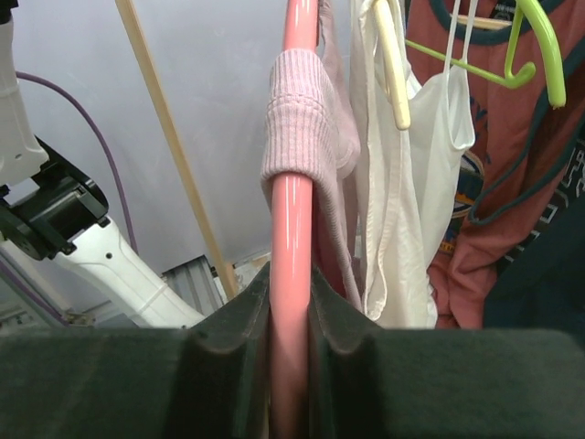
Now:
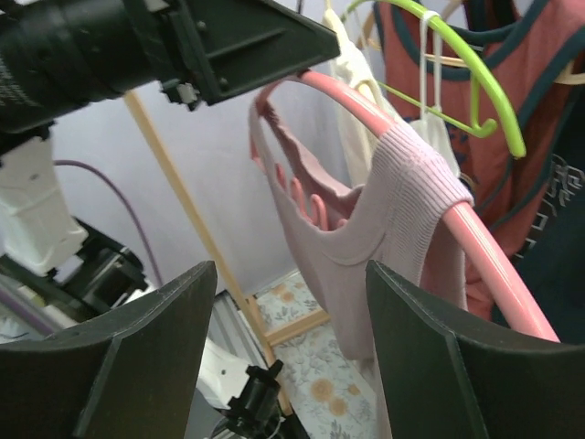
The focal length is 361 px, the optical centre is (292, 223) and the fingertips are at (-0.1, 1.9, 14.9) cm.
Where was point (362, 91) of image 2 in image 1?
[378, 8]
